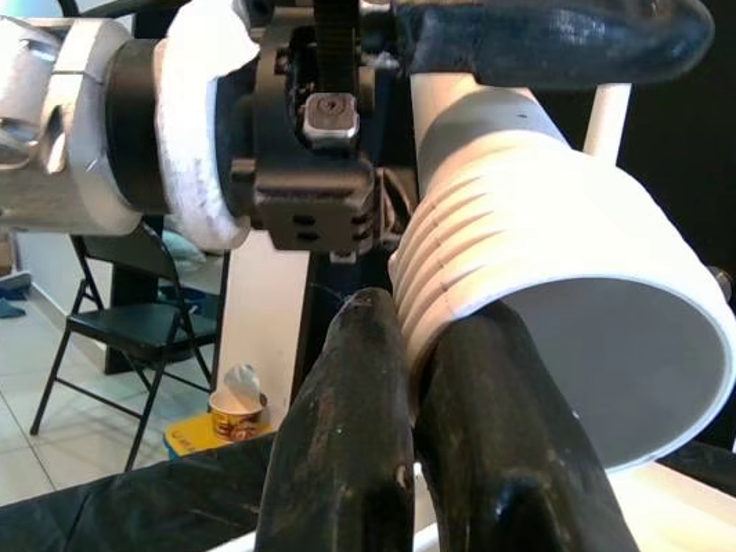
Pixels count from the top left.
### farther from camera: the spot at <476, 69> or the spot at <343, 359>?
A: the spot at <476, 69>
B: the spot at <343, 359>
A

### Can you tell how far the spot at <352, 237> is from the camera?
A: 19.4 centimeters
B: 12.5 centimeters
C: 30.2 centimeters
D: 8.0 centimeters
B

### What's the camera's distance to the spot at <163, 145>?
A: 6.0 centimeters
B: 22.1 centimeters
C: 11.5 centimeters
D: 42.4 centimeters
C

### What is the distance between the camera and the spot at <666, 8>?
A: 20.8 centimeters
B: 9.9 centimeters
B

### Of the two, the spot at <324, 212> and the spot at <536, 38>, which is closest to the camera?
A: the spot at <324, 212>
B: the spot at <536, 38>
B

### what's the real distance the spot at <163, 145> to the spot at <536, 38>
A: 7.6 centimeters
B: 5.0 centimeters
A

